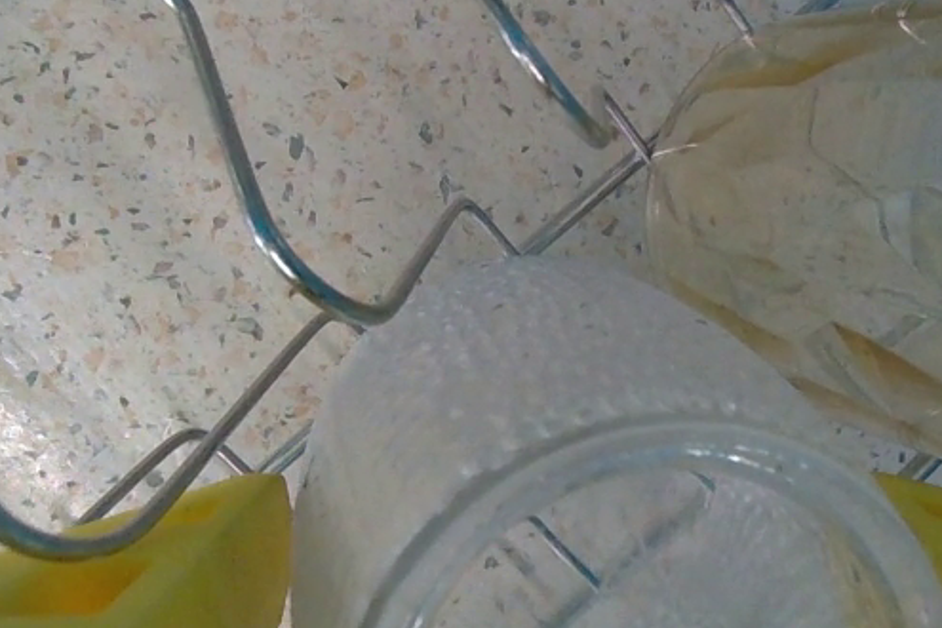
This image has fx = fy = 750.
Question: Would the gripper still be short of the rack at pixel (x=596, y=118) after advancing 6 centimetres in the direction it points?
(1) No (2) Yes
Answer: 2

